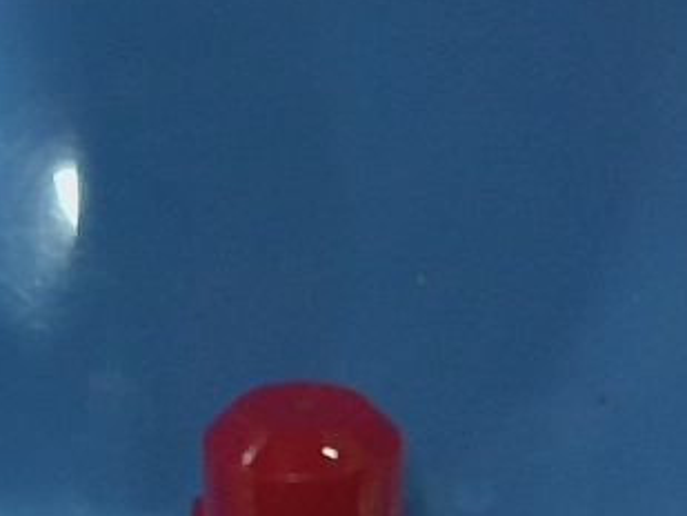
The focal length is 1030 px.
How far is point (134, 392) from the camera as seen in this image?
0.169 metres

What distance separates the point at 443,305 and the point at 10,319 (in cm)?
7.1

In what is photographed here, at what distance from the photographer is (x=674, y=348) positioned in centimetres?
18.2

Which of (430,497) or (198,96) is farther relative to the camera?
(430,497)

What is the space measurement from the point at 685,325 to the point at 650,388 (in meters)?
0.012

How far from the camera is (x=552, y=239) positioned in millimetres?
173

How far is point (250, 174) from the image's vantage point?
163 millimetres

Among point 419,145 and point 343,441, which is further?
point 419,145

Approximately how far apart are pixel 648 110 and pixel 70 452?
4.33 inches

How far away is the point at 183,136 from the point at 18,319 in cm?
4.0

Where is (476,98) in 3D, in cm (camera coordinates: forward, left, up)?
(16.6, -2.1, 2.5)

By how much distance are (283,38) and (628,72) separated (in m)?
0.055

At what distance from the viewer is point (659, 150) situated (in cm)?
17.3

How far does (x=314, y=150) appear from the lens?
0.163m

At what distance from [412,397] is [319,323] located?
0.83 inches

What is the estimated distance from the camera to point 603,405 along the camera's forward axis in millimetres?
183

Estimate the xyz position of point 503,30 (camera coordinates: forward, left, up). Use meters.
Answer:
(0.164, -0.024, 0.035)

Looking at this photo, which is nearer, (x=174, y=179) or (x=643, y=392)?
(x=174, y=179)

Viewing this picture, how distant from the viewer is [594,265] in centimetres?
17.6

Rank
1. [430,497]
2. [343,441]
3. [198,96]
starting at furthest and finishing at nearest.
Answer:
[430,497]
[198,96]
[343,441]

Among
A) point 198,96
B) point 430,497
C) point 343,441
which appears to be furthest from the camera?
point 430,497

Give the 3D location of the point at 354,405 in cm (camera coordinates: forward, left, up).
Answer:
(14.2, -0.1, -2.0)

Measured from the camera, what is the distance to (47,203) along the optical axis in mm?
159
